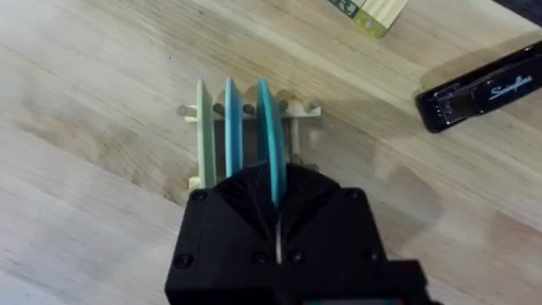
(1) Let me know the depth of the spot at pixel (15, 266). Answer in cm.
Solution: About 30.5 centimetres.
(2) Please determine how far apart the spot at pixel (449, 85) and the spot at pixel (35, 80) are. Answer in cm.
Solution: About 39.2 centimetres.
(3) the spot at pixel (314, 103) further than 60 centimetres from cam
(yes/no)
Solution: No.
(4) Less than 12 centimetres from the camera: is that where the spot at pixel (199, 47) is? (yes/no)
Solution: No.
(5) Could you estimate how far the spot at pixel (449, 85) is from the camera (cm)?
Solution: About 29.2 centimetres.
